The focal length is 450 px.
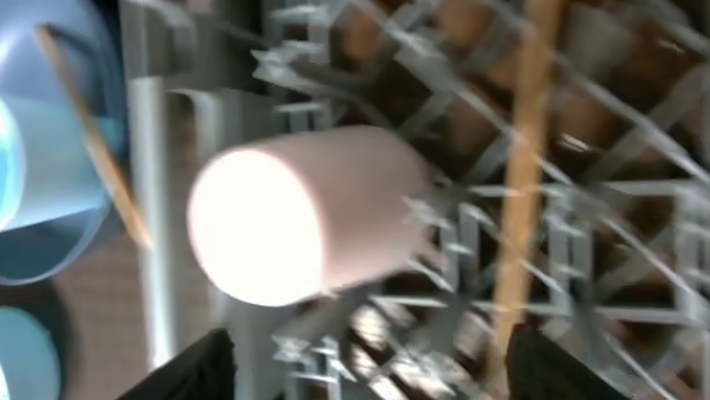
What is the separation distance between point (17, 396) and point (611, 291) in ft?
1.21

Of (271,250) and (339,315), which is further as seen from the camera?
(339,315)

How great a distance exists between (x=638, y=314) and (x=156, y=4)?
236mm

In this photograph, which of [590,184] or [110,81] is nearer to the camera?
[590,184]

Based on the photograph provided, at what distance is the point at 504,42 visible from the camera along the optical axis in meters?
0.21

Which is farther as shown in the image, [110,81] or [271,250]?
[110,81]

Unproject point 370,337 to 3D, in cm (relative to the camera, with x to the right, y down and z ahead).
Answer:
(0.9, 7.8, 25.4)

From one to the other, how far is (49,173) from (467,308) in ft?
0.73

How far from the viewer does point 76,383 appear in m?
0.34

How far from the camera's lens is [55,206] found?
25.1 centimetres

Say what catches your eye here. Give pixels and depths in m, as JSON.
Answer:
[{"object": "pink cup", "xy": [295, 209], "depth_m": 0.146}]

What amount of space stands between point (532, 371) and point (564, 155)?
0.15 m

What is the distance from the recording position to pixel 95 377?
33.5cm

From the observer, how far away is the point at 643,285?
0.646 ft

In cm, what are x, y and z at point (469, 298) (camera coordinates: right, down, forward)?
(5.4, 4.7, 21.4)

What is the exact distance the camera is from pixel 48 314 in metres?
0.35

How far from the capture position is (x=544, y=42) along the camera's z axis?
7.98 inches

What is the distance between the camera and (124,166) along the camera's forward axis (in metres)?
0.24
